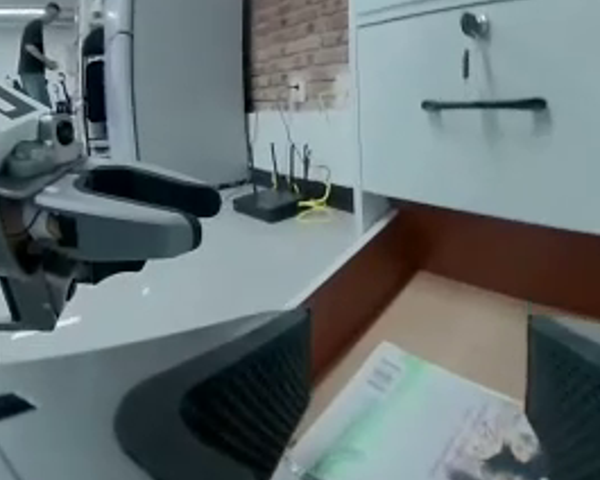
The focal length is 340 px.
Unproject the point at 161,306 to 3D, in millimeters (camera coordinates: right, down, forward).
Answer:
(-297, 147, 779)

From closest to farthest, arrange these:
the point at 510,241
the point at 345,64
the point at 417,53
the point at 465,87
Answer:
the point at 465,87, the point at 417,53, the point at 510,241, the point at 345,64

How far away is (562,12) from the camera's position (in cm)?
15.5

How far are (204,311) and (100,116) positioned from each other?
6.613 feet

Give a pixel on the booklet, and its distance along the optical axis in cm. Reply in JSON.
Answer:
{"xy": [426, 453], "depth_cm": 26.8}

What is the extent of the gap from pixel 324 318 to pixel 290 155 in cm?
108.4

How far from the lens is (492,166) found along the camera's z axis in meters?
0.25

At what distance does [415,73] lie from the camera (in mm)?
280

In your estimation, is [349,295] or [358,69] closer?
[358,69]

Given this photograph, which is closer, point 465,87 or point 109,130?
point 465,87

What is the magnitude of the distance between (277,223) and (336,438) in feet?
2.84

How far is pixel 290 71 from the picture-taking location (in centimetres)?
131.6

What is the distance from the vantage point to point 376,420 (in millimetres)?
314

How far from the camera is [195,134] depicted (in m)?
1.50

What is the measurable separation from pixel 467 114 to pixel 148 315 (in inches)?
28.60

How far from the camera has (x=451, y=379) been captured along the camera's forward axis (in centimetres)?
30.8

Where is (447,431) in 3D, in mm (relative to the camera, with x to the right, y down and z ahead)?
(114, 172, 274)

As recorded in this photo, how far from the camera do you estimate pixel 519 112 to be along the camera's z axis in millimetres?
212
